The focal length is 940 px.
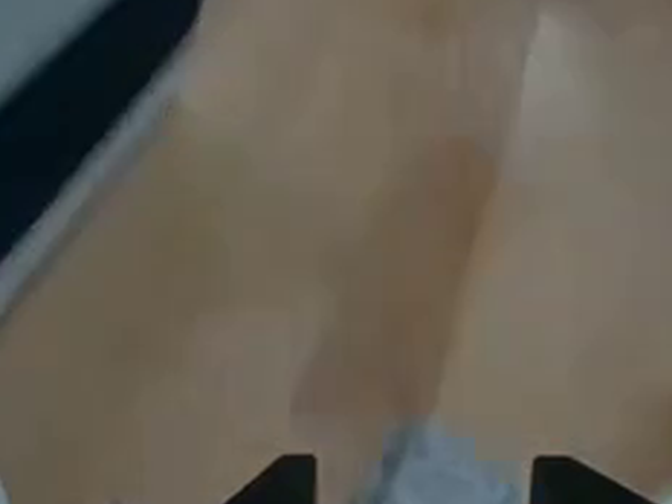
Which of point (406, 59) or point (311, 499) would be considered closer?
point (311, 499)

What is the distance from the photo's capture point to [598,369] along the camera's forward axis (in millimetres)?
315

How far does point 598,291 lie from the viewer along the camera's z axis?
34.2cm

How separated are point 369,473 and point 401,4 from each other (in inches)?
9.84

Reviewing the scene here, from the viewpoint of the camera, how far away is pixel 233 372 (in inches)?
11.01

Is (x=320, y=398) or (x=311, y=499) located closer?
(x=311, y=499)

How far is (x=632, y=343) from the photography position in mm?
328

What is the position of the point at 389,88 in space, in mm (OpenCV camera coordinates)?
(22, -67, 396)

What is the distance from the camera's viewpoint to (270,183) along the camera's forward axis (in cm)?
34.0

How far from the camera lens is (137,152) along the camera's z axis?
33.5 centimetres

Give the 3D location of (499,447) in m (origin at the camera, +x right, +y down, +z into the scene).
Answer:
(0.050, 0.060, 0.284)

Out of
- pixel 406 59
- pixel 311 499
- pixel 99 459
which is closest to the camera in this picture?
pixel 311 499

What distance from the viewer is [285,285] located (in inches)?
12.15

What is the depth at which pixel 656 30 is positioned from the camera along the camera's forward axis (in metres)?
0.48

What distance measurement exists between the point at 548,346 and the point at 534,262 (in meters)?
0.04

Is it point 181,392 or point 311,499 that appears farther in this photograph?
point 181,392

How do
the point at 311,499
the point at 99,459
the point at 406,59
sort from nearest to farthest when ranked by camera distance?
the point at 311,499
the point at 99,459
the point at 406,59

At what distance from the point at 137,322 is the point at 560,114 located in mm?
219

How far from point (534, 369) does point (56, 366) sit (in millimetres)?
152

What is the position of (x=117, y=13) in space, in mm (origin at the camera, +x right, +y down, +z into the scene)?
(-61, -66, 271)

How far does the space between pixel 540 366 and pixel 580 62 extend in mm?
190

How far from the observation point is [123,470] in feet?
0.82
